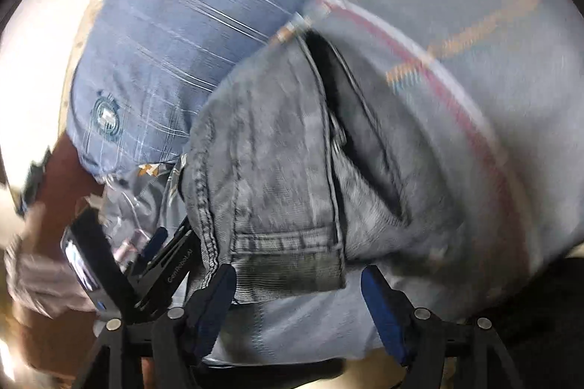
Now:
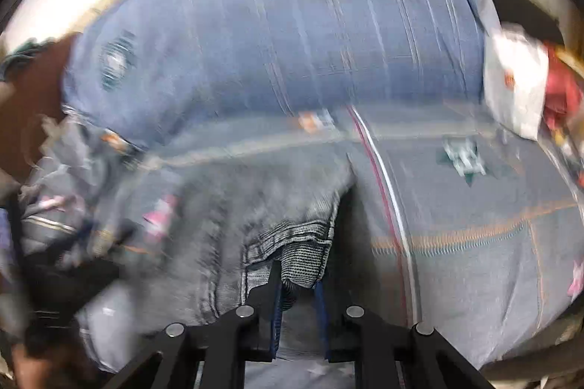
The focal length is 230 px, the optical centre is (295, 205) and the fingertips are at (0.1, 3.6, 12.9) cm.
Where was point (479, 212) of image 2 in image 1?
out of view
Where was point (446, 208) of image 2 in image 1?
[456, 13]
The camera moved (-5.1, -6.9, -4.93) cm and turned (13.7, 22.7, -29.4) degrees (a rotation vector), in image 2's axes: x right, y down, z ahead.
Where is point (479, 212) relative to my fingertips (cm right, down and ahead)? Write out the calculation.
Same point in image 1: out of view, so can't triangulate
Estimated depth ≈ 23.6 cm
Right of the camera ≈ 24.7 cm
Down from the camera ≈ 0.9 cm
From the fingertips = (right, down, depth) - fingertips = (24.7, 0.9, 23.6) - (0.1, 3.6, 12.9) = (24.6, -2.7, 10.7) cm
Between the fingers? no
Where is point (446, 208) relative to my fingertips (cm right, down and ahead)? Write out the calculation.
Same point in image 1: (456, 13)
Lens distortion: too large to triangulate
Estimated depth ≈ 25.3 cm
Right of the camera ≈ 19.6 cm
Down from the camera ≈ 0.3 cm
From the fingertips = (right, down, depth) - fingertips = (19.6, 0.3, 25.3) - (0.1, 3.6, 12.9) = (19.5, -3.3, 12.4) cm
Between the fingers? no
